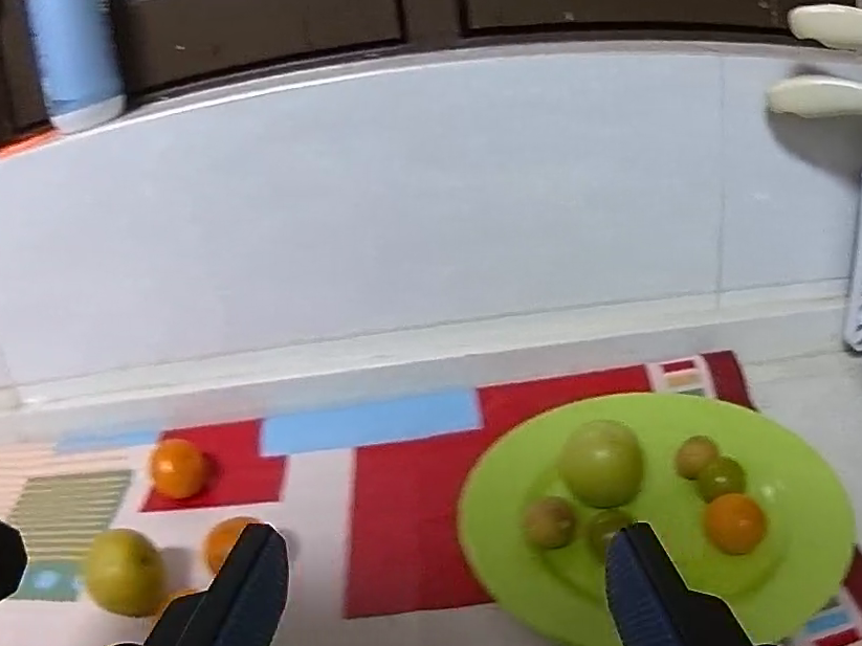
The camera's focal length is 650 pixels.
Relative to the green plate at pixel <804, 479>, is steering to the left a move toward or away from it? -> away from
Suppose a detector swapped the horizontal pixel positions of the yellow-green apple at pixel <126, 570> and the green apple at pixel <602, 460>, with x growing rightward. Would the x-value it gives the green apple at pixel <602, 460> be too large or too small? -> too small
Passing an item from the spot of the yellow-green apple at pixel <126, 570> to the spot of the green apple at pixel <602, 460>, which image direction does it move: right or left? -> right
